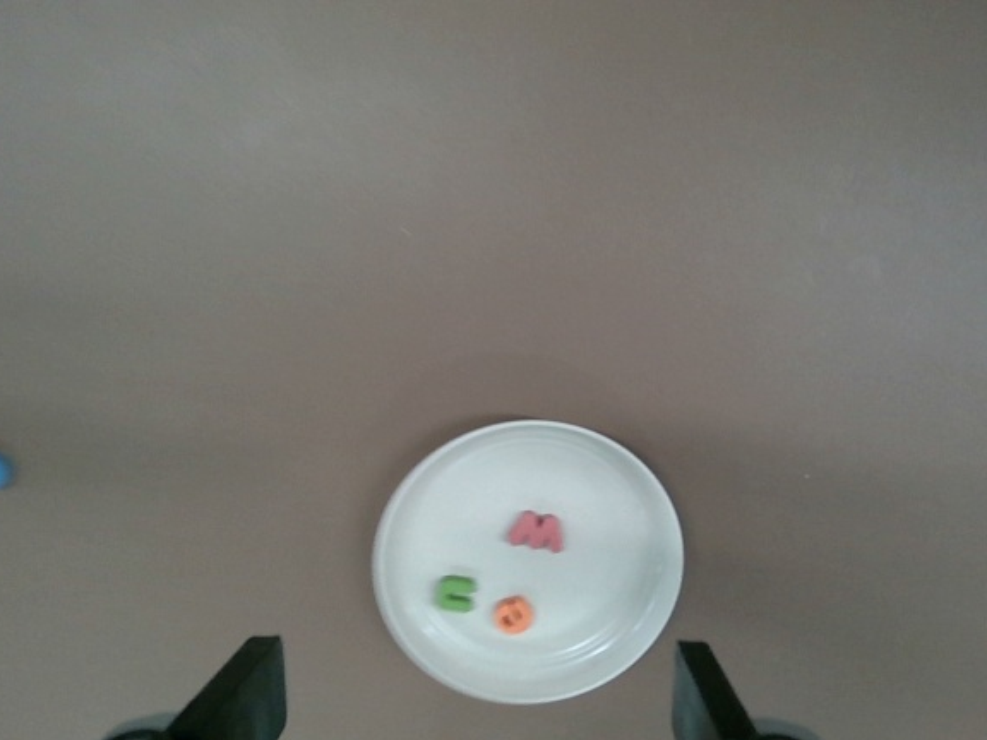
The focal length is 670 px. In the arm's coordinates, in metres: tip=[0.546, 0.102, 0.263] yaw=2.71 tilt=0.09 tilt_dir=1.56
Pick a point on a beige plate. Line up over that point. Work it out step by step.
Beige plate: pixel (422, 516)
Spot straight below the gripper: (491, 431)
Offset right in the image ≈ -0.045 m
Offset up in the image ≈ -0.059 m
Image right, in the arm's axes = (cos(yaw), sin(yaw)) = (cos(2.71), sin(2.71)) = (-0.908, 0.418)
Image up, in the arm's axes = (-sin(yaw), cos(yaw)) = (-0.418, -0.908)
Move = offset right · image right + offset up · image up = -0.045 · (-0.908, 0.418) + (-0.059) · (-0.418, -0.908) = (0.066, 0.035) m
Goal = tip + move = (0.546, 0.102) + (0.066, 0.035) = (0.612, 0.137) m
Length of the move = √(0.066² + 0.035²) = 0.075 m
Lined up to begin with (within 0.02 m)? 0.075 ≥ 0.02, so no
